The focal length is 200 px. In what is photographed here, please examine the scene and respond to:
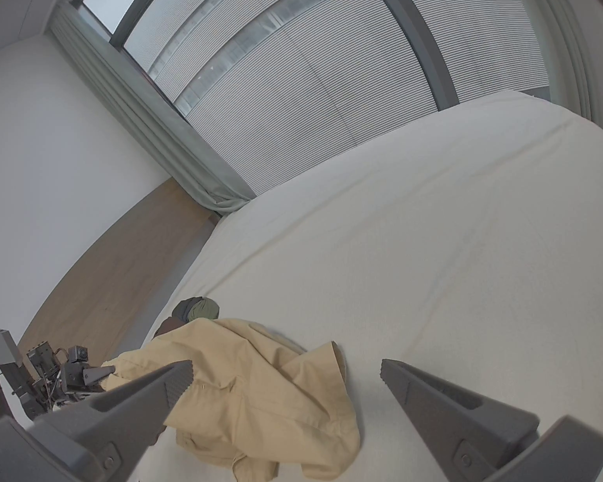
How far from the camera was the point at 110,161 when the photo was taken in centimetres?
90.1

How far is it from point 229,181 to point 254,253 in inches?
30.57

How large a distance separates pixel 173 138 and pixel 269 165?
0.633 m

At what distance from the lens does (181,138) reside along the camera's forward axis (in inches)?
41.36

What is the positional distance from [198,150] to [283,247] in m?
0.960

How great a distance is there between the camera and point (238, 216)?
1.189 meters

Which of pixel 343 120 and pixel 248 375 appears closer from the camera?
pixel 248 375

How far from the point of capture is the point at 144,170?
1084 mm

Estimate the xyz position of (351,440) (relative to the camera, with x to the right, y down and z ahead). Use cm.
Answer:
(6.4, 22.8, 16.7)

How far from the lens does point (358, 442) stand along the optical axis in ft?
0.541

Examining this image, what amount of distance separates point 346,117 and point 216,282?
1.074 metres

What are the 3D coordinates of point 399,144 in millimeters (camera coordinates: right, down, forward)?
(386, -384, 730)

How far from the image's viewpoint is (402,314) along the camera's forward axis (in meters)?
0.277

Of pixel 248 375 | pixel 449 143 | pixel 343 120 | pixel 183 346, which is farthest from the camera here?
pixel 343 120

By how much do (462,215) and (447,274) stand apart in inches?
5.67

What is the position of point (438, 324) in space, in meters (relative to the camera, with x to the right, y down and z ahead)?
(0.191, 0.109, 0.236)

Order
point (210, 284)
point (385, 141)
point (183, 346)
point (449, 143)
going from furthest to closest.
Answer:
point (385, 141)
point (210, 284)
point (449, 143)
point (183, 346)

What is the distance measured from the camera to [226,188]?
4.192 ft

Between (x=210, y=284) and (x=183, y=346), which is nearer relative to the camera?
(x=183, y=346)

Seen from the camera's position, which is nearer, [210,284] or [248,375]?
[248,375]

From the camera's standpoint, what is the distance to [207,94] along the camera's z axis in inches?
39.70

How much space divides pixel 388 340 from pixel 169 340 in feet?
1.231

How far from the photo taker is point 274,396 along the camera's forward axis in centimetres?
20.6
